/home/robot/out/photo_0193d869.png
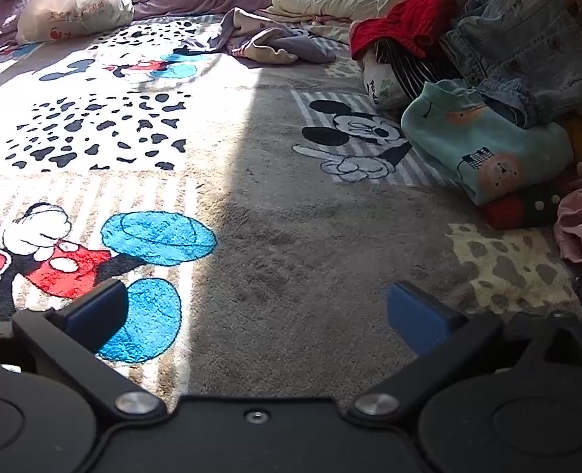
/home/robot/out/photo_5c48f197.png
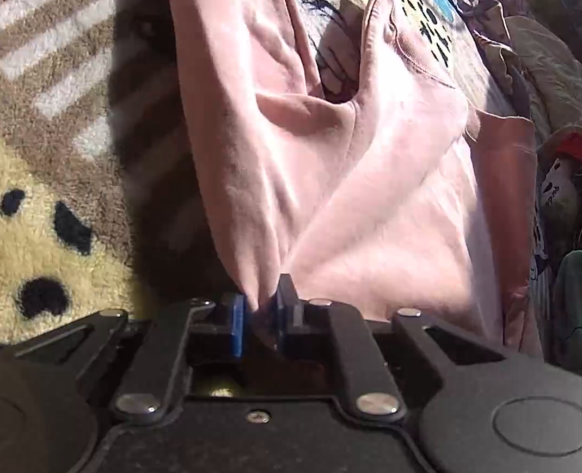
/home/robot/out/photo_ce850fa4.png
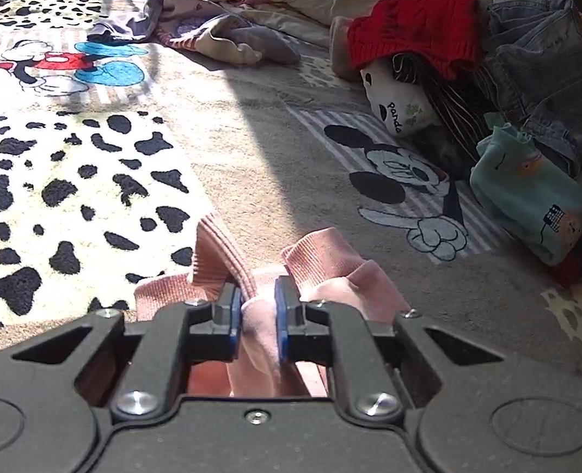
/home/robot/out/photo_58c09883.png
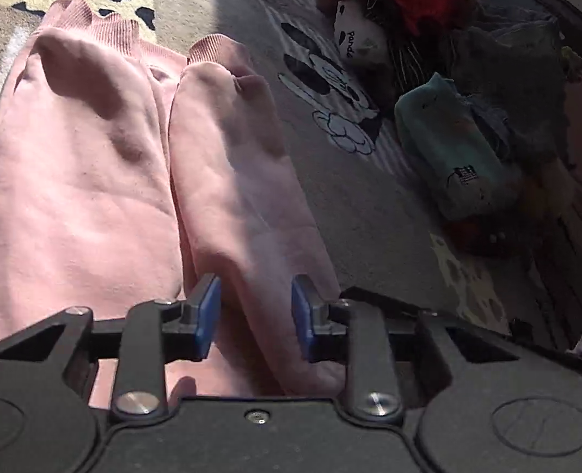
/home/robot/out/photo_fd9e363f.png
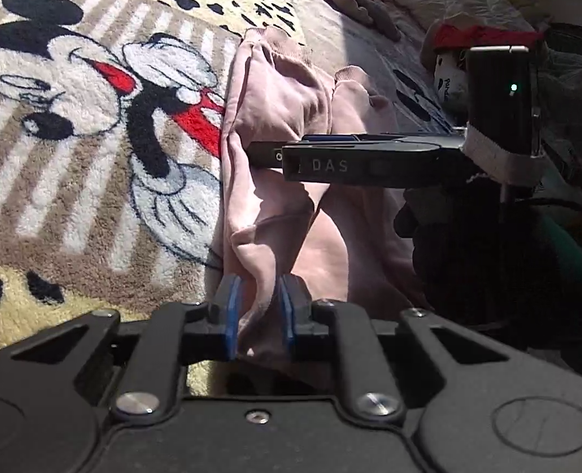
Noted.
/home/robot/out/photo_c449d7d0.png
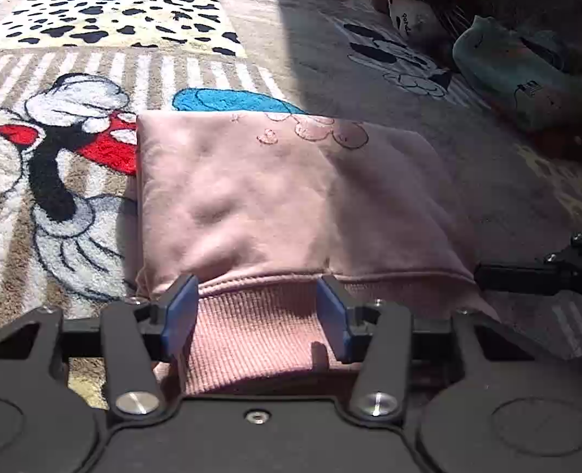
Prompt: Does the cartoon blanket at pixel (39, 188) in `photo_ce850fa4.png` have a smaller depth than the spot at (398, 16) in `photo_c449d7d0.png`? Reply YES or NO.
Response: YES.

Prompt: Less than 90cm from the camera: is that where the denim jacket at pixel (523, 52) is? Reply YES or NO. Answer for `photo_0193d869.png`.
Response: YES.

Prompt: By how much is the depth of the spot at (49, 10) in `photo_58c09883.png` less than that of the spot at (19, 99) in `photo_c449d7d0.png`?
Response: 4.4cm.

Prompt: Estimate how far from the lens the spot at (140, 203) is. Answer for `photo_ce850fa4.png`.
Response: Around 31.7cm.

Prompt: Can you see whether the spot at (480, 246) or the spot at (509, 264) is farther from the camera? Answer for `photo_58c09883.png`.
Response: The spot at (509, 264).

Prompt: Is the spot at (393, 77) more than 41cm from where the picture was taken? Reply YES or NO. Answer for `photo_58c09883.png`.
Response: YES.

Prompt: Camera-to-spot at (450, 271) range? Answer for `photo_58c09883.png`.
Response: Around 41.4cm.

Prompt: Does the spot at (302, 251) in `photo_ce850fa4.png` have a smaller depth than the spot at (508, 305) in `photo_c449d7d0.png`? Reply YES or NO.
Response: NO.

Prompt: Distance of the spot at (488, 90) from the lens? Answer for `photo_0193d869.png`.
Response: Around 50.2cm.

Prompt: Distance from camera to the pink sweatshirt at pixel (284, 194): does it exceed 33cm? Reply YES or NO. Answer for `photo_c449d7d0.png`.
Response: NO.

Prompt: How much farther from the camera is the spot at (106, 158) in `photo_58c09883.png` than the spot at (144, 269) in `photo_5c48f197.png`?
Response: 3.7cm.

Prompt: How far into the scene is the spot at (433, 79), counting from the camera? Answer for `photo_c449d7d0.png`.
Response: Around 51.0cm.

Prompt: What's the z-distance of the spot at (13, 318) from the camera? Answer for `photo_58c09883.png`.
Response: Around 11.2cm.

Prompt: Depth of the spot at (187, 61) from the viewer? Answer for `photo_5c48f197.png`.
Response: Around 15.0cm.

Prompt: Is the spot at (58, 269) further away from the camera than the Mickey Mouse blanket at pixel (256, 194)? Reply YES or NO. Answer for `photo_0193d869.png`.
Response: NO.

